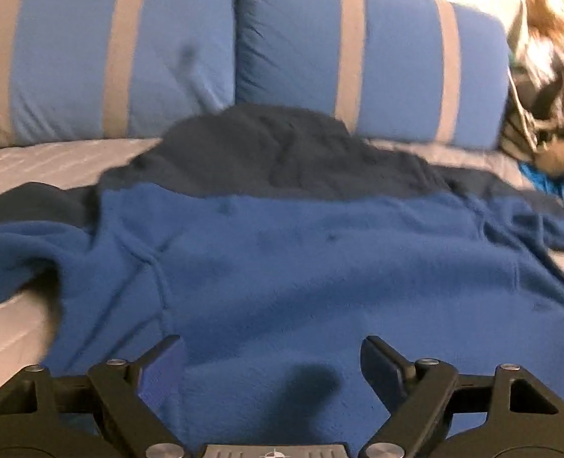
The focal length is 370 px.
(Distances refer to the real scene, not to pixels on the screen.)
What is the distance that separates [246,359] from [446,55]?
25.84 inches

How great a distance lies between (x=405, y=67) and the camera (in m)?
0.59

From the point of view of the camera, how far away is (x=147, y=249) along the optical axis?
0.945 feet

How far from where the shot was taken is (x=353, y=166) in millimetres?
484

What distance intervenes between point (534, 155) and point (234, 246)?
2.276ft

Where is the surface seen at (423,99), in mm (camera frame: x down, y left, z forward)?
(-240, -256, 618)

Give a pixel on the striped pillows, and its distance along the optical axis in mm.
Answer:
(77, 54), 445 mm

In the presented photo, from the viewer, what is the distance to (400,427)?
0.07 metres

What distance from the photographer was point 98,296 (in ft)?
0.79

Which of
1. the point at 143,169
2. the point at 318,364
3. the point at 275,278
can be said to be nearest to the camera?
the point at 318,364

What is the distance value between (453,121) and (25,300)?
72.3 cm

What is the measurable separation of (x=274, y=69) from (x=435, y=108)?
0.30 meters

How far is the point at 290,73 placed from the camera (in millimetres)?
561

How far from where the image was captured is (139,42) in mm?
477

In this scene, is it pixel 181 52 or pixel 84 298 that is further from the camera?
pixel 181 52

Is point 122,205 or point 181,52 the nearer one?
point 122,205

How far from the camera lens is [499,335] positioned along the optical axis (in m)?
0.25

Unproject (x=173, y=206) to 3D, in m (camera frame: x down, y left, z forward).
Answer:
(-0.021, 0.097, 0.328)
